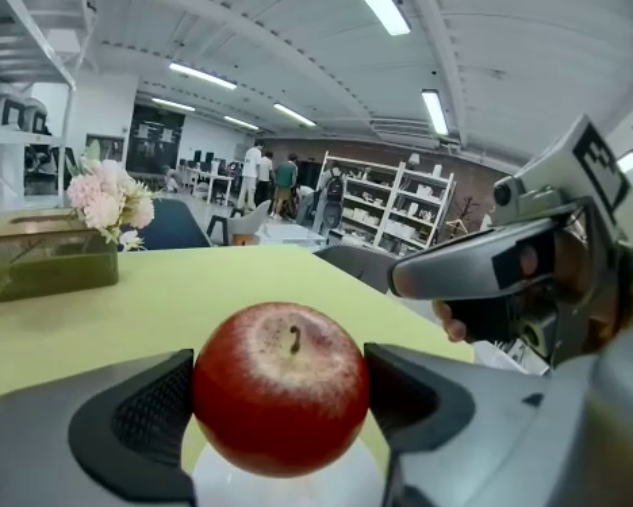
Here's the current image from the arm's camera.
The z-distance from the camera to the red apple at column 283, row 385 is 5.4 cm.
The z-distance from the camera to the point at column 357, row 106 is 341.8 cm.
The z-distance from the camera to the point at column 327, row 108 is 391.3 cm.
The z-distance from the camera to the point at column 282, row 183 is 430.4 cm.
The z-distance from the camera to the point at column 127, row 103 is 262.2 cm.
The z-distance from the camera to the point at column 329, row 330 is 7.4 cm.
